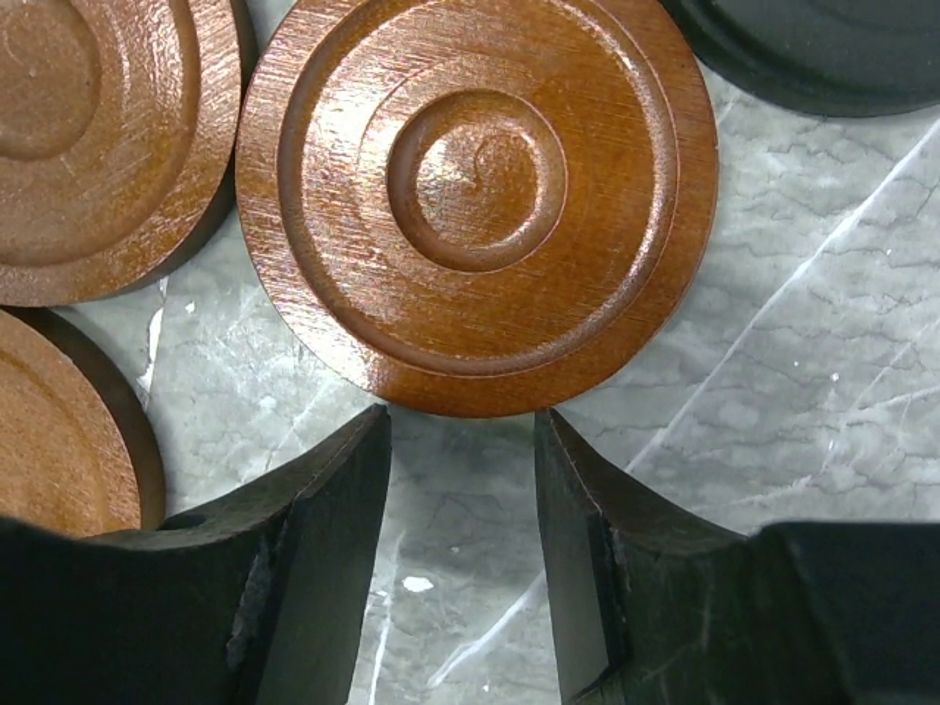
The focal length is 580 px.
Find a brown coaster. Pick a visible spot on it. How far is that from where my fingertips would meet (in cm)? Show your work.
Where the fingertips would meet: at (460, 421), depth ≈ 14.9 cm
Brown coaster: at (478, 179), depth ≈ 13.4 cm
Forward = object depth - fingertip depth = 13.4 - 14.9 = -1.5 cm
Right of the fingertips ≈ 0.5 cm
Down from the fingertips ≈ -5.8 cm
Total distance = sqrt(forward^2 + right^2 + down^2) = sqrt((-1.5)^2 + 0.5^2 + (-5.8)^2) = 6.0 cm
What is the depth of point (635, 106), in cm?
12.5
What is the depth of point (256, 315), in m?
0.15
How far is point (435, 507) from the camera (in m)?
0.16
